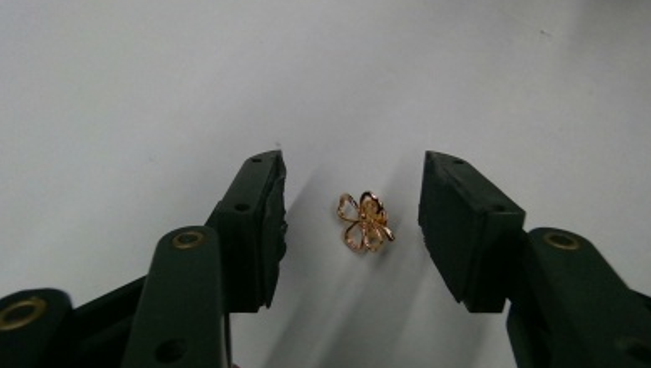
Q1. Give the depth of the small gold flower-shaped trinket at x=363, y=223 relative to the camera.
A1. 11.0 centimeters

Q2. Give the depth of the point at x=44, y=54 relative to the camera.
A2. 13.5 centimeters

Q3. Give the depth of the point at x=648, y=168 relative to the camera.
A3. 12.2 centimeters

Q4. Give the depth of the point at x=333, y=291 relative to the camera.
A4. 10.2 centimeters

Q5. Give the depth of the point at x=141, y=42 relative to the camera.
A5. 13.8 centimeters

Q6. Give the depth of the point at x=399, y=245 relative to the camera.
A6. 10.8 centimeters

